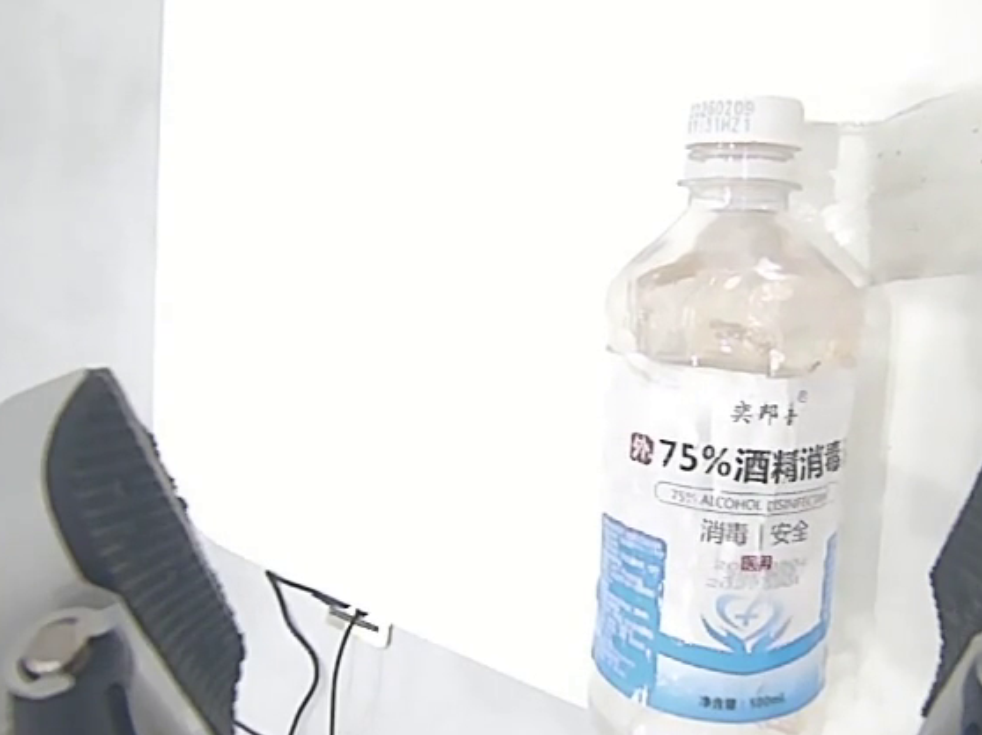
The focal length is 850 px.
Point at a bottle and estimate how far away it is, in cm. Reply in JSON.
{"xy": [732, 322], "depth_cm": 19.6}
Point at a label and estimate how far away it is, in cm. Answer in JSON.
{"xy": [725, 470], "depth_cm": 20.1}
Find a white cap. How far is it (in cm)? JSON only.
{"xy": [757, 116], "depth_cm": 19.5}
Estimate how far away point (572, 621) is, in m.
0.299
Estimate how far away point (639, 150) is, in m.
0.257
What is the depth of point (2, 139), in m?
1.267
